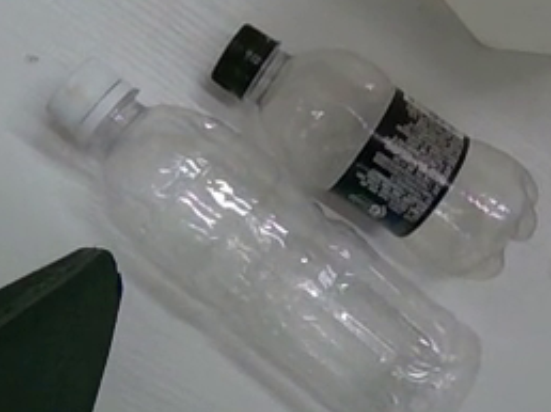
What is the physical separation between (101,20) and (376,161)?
140 millimetres

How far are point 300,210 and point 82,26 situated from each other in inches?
5.14

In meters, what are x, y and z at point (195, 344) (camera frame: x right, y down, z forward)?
(-0.035, 0.063, 0.389)

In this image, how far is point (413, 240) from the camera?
1.221 feet

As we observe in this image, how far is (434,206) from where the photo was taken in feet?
1.165

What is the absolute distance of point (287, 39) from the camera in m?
0.401

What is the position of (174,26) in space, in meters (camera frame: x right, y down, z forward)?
(-0.046, -0.083, 0.390)

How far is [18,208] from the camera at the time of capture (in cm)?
37.5

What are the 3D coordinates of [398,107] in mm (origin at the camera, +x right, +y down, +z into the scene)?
(53, -42, 356)

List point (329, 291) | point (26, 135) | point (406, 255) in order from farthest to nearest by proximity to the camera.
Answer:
point (406, 255)
point (26, 135)
point (329, 291)

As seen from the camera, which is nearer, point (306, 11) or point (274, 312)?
point (274, 312)

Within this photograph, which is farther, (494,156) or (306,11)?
(306,11)

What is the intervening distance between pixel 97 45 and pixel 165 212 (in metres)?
0.093

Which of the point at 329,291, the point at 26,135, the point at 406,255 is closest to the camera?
the point at 329,291

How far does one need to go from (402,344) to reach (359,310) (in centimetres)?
2.3

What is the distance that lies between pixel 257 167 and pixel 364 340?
0.273 ft

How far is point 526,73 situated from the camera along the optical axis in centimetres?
42.6

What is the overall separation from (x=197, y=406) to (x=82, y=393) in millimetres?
254

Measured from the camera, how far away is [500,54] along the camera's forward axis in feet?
1.390

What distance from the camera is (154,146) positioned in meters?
0.340

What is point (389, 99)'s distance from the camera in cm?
35.6

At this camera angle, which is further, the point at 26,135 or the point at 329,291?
the point at 26,135

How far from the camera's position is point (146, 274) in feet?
1.266
